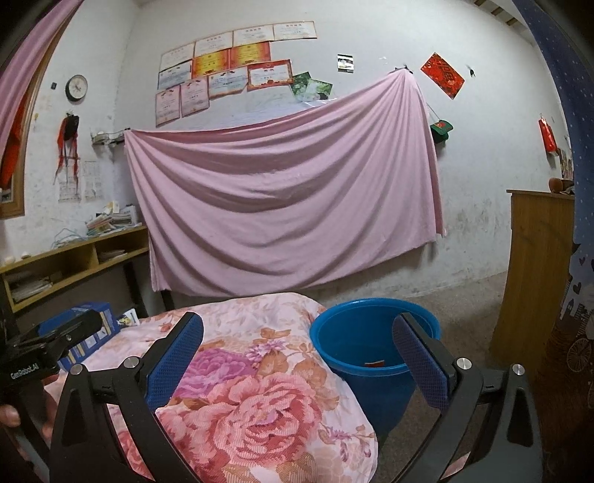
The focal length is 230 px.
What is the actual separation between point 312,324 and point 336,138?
1.04m

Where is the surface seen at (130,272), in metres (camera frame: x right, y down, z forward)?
(-1.167, 0.175, 1.318)

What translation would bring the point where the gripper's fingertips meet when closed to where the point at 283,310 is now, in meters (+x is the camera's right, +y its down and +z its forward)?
(-0.023, 0.089, 0.319)

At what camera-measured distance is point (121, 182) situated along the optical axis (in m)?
1.22

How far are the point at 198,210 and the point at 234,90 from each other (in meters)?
0.78

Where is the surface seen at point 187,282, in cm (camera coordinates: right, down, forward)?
(-61.9, 20.5, 121.5)

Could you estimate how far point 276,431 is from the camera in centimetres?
16.7

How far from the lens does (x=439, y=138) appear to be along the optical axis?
1098mm

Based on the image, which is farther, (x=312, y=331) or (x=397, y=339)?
(x=312, y=331)

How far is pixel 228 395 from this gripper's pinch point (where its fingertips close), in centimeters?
18.4

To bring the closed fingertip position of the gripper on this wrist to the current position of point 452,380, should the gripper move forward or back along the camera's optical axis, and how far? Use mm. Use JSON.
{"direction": "back", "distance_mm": 76}

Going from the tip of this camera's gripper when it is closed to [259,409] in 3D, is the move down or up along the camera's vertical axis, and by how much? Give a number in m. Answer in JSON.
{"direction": "down", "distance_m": 0.137}

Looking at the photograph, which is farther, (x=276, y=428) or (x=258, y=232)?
(x=258, y=232)

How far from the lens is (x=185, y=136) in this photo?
1106 millimetres

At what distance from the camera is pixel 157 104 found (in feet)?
3.68

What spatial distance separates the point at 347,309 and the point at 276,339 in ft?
0.78

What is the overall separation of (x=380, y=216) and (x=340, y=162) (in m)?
0.36

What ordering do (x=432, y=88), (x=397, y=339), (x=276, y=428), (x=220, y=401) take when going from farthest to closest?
(x=432, y=88)
(x=220, y=401)
(x=276, y=428)
(x=397, y=339)

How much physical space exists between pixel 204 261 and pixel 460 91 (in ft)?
7.07

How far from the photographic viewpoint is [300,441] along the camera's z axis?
15.6cm

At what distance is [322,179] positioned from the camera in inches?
46.63

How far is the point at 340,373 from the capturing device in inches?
12.70

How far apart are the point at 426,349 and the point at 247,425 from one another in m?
0.20

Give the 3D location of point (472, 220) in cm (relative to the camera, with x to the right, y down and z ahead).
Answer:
(126.2, -19.4, 124.4)

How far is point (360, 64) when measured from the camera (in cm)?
107.2

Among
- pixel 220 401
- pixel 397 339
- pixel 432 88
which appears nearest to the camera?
pixel 397 339

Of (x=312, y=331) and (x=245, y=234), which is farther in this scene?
(x=245, y=234)
